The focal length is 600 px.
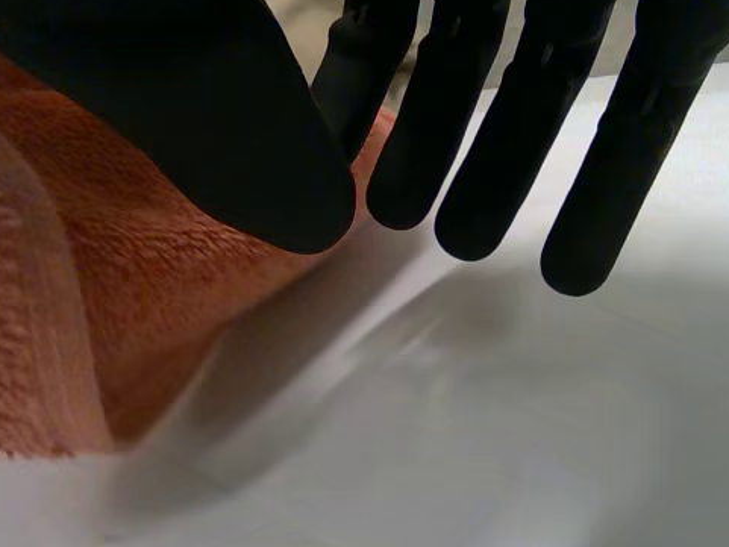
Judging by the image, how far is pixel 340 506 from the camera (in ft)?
0.713

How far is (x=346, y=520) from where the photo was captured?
21.2cm

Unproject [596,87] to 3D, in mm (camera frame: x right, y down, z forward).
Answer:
(204, -164, 517)

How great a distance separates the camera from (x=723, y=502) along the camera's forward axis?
0.179 meters

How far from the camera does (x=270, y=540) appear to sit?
0.703ft

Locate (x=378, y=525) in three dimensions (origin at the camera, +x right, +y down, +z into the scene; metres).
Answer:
(0.005, 0.087, 0.207)

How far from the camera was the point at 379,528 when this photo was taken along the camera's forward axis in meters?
0.206

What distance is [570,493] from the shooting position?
19.6 centimetres

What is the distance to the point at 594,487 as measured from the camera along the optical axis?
0.195 m

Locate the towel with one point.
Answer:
[17, 267]

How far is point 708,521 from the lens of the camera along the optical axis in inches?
6.89
